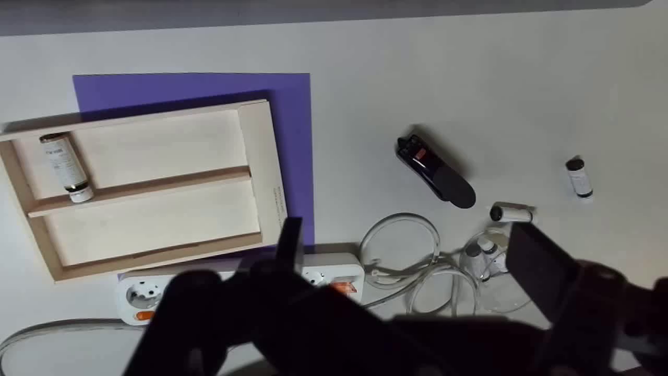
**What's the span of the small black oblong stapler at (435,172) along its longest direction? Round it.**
13 cm.

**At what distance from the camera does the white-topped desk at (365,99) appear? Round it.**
49 cm.

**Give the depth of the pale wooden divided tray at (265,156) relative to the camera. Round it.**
47 cm.

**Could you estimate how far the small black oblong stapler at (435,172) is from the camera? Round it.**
51 cm.

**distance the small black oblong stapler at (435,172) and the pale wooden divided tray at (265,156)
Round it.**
22 cm.

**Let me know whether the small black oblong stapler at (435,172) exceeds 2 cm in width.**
Yes.

